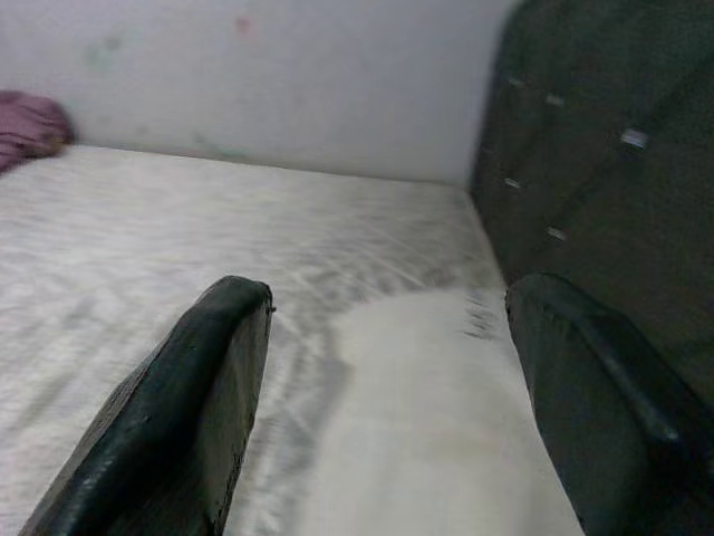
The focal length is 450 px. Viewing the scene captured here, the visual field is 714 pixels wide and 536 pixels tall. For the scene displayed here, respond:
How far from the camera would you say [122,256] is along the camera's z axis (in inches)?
34.48

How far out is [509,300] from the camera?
4.28 inches

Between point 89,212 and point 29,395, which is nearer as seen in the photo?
point 29,395

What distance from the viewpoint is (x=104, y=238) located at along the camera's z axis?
0.929 meters

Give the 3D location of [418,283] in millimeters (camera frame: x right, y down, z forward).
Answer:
(116, 36, 874)

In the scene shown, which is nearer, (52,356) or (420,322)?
(420,322)

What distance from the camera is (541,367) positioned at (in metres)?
0.089

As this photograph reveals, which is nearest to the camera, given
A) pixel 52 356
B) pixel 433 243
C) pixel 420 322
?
pixel 420 322

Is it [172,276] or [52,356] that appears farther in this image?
[172,276]

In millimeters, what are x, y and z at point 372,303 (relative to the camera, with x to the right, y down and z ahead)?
(19, 54, 635)

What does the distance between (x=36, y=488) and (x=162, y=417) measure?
55.2 centimetres

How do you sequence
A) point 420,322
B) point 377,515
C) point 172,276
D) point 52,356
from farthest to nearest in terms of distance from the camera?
point 172,276
point 52,356
point 420,322
point 377,515

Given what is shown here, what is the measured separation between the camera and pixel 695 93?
0.421 metres

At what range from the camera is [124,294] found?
2.523 ft

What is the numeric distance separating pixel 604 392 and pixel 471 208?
1190 millimetres

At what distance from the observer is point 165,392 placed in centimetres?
6.0

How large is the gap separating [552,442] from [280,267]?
82.1 centimetres

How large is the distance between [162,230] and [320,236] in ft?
1.116

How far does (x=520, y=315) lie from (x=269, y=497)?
468 mm

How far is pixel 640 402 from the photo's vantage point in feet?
0.199

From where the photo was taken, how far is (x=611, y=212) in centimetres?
53.3

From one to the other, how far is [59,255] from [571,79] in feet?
3.107

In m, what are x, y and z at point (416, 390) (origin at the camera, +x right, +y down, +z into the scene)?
(0.054, 0.116, 0.420)
